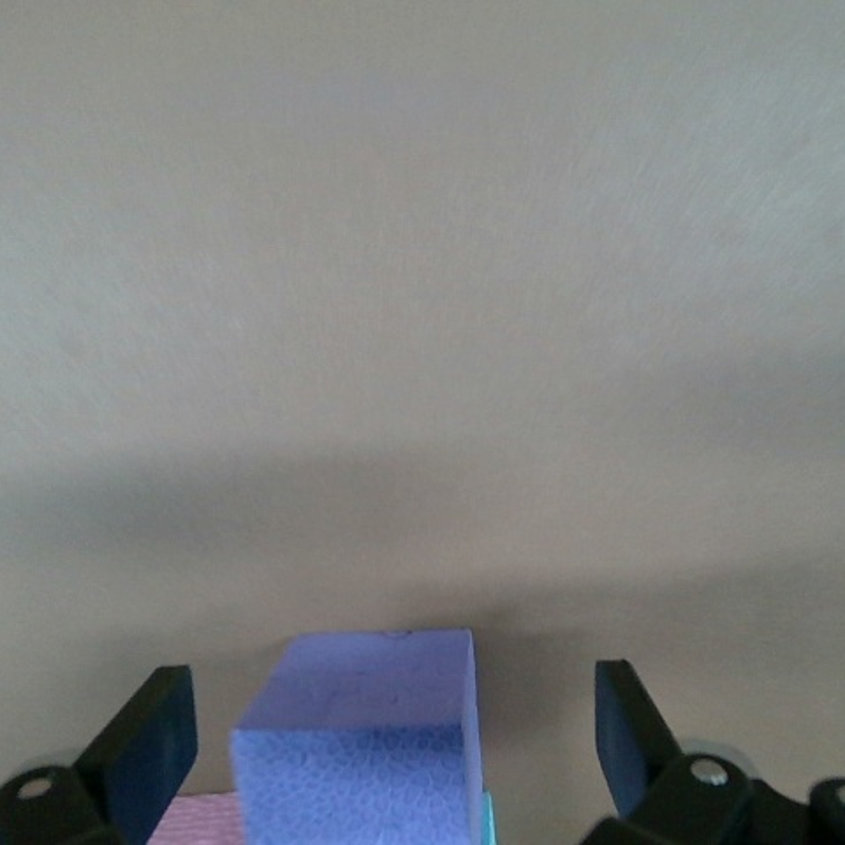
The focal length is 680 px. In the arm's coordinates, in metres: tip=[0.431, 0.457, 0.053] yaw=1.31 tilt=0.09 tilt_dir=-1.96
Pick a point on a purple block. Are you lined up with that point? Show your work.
Purple block: pixel (360, 738)
Spot straight below the gripper: (420, 599)
Error right in the image ≈ -0.006 m
Error up in the image ≈ -0.008 m
Image right, in the arm's axes = (cos(yaw), sin(yaw)) = (cos(1.31), sin(1.31)) = (0.258, 0.966)
Image up, in the arm's axes = (-sin(yaw), cos(yaw)) = (-0.966, 0.258)
Move = error right × image right + error up × image up = -0.006 × (0.258, 0.966) + (-0.008) × (-0.966, 0.258) = (0.006, -0.008) m
Goal = tip + move = (0.431, 0.457) + (0.006, -0.008) = (0.437, 0.449) m
Length of the move = √(0.006² + (-0.008)²) = 0.010 m
Lined up (within 0.02 m)? 0.010 < 0.02, so yes
